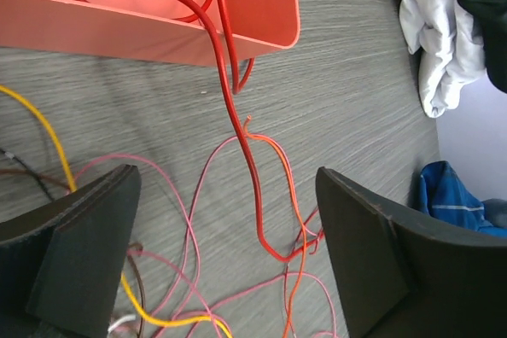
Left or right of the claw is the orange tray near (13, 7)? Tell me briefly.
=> Easy: left.
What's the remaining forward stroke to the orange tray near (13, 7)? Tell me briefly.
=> 0.011 metres or so.
